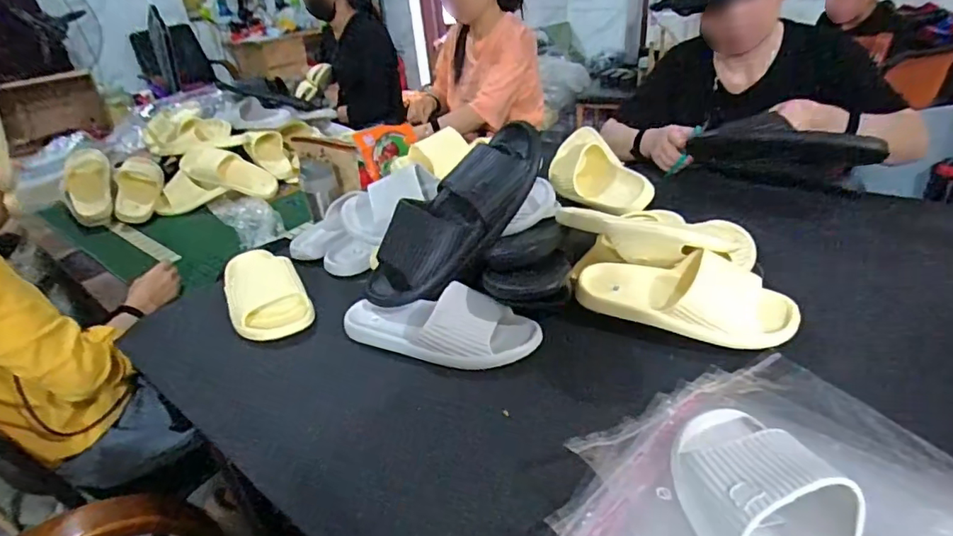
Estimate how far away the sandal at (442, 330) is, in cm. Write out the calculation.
Endpoints: (359, 300), (536, 349)
Physical size ≈ 23.4 cm
Size in pixels = √((536 − 359)² + (349 − 300)²) = 184 px
Focal length ≈ 530 px
Depth = focal length × physical size ÷ size in pixels = 530 × 23.4 ÷ 184 = 67.4 cm
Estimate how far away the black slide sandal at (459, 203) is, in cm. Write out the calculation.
Endpoints: (513, 122), (396, 306)
Physical size ≈ 30.6 cm
Size in pixels = √((513 − 396)² + (306 − 122)²) = 218 px
Depth = focal length × physical size ÷ size in pixels = 530 × 30.6 ÷ 218 = 74.4 cm
